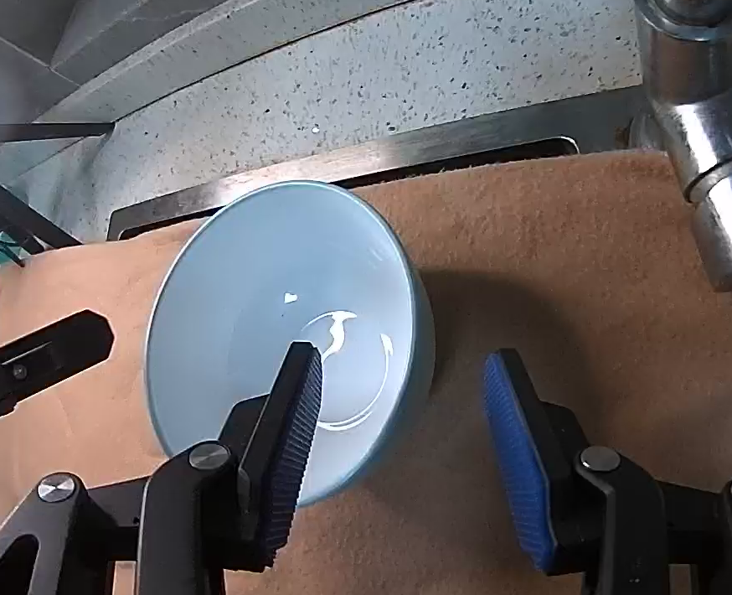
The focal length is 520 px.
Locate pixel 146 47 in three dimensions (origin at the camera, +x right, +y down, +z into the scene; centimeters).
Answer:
(-17.1, -18.3, 33.3)

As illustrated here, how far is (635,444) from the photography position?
0.147 metres

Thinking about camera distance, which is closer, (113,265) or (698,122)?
(698,122)

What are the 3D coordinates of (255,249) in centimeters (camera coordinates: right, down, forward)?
(-4.1, -1.7, 18.8)

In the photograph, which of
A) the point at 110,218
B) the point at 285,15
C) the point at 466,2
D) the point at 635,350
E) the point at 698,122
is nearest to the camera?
the point at 698,122

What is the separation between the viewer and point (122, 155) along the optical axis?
40.2cm

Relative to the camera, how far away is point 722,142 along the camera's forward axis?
0.118 meters

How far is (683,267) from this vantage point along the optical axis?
147 mm

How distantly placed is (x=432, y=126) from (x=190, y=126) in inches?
7.98

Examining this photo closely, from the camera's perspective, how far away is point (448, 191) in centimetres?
19.9

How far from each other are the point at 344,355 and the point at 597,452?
4.72 inches

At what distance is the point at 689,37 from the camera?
10.1cm

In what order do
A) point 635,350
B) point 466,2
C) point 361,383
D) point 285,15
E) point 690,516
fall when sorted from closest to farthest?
point 690,516
point 635,350
point 361,383
point 466,2
point 285,15

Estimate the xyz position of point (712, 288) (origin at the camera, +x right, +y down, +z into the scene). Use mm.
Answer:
(112, 1, 141)

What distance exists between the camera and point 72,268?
0.340 m

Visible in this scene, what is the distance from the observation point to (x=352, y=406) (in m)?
0.187

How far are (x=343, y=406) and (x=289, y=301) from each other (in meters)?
0.044

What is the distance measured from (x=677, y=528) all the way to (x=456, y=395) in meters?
0.117

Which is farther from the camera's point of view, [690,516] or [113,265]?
[113,265]

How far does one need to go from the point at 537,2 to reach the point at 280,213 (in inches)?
7.22

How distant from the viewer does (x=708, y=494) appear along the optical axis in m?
0.072

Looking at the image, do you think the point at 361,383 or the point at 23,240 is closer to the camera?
the point at 361,383

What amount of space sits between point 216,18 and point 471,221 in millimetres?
231
